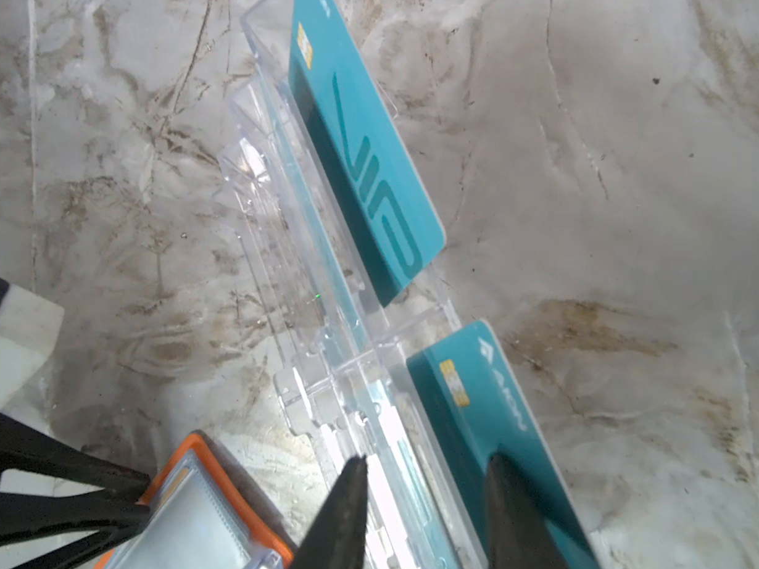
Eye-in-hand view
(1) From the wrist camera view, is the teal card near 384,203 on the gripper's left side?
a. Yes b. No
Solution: a
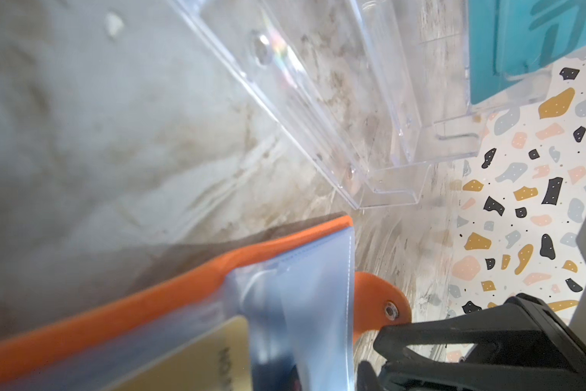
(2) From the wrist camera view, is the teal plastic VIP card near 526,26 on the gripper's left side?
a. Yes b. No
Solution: b
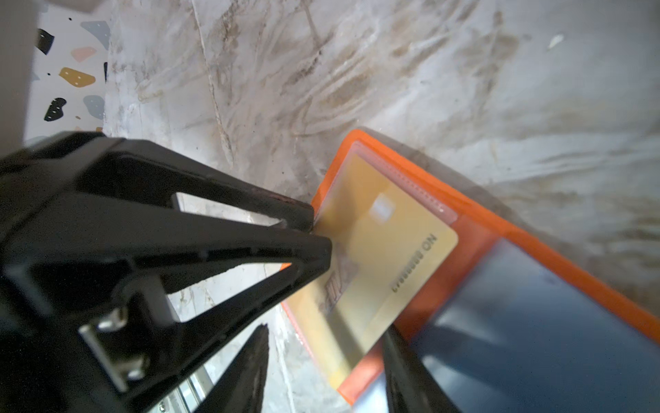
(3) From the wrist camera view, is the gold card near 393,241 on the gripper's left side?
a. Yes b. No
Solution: b
